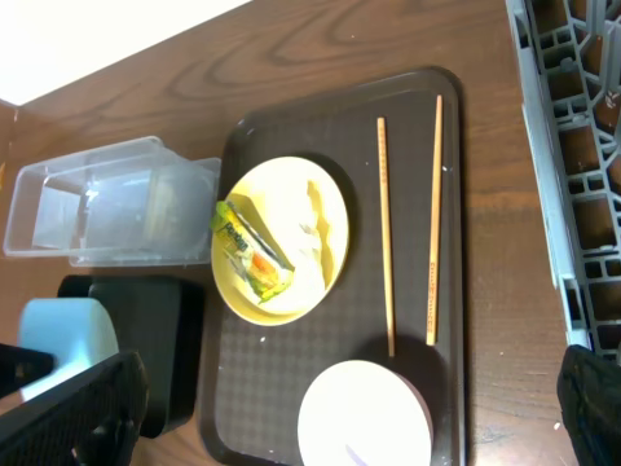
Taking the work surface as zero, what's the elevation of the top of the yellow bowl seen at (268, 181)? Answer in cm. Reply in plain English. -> The top of the yellow bowl seen at (268, 181) is 2.0cm above the work surface.
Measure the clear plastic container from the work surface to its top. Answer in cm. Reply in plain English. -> The clear plastic container stands 10.2cm high.
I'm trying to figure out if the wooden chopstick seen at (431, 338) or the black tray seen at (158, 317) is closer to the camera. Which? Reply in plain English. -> The wooden chopstick seen at (431, 338) and the black tray seen at (158, 317) differ in depth, and the closer of them is the wooden chopstick.
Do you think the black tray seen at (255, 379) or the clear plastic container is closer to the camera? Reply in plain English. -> Of the black tray seen at (255, 379) and the clear plastic container, the lower depth value goes to the black tray.
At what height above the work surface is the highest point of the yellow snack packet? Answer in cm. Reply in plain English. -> Measured up from the work surface, the highest point of the yellow snack packet is at 2.8cm.
